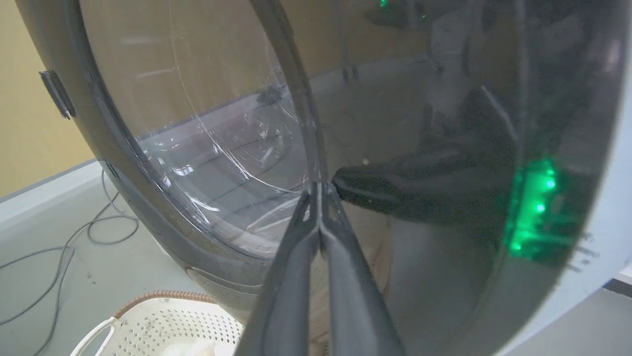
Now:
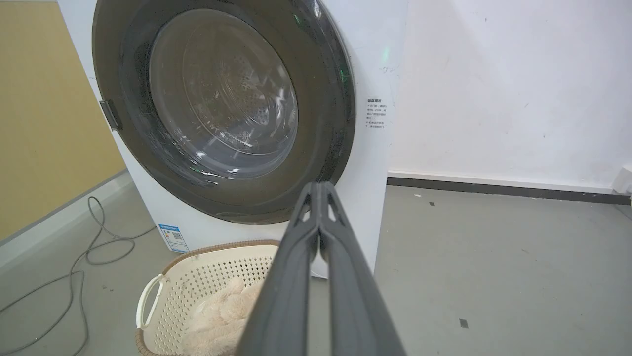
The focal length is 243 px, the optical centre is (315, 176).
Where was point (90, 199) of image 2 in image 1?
hidden
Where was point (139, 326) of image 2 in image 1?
out of view
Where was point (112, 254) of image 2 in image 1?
[111, 235]
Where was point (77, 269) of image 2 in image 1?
[73, 243]
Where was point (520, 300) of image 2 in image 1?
out of view
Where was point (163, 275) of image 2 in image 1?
[116, 318]
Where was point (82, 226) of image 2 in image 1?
[98, 189]
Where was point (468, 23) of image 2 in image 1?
out of view
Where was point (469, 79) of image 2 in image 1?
out of view
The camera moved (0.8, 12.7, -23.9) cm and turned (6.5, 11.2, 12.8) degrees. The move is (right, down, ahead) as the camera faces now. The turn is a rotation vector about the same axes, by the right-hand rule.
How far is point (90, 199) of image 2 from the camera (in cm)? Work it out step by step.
Same point in image 1: hidden, so can't triangulate
Depth by eye ≈ 99.3 cm
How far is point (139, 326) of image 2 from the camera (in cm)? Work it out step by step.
Same point in image 1: out of view, so can't triangulate
Depth by eye ≈ 42.2 cm
